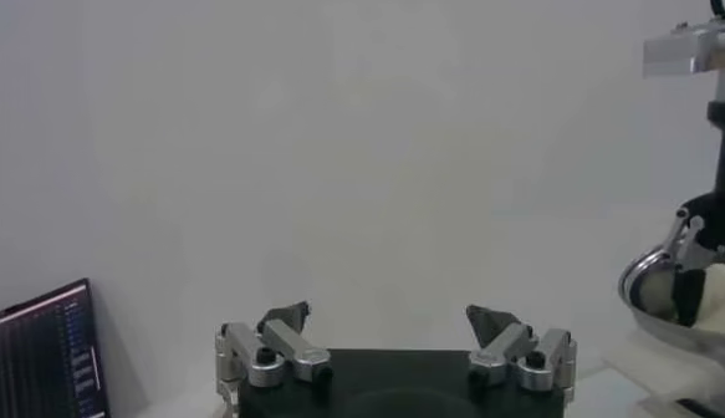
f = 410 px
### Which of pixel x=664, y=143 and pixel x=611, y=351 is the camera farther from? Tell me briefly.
Farther: pixel x=664, y=143

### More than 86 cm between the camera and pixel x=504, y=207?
Nope

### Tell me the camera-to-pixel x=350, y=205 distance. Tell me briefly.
Estimated at 67.8 cm.

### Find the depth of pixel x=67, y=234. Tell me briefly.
73.1 cm from the camera.

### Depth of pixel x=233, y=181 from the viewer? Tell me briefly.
Maybe 69.6 cm.

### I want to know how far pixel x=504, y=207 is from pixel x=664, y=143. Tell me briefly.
The distance is about 26.0 cm.

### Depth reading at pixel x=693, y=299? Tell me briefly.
Its depth is about 34.3 cm.

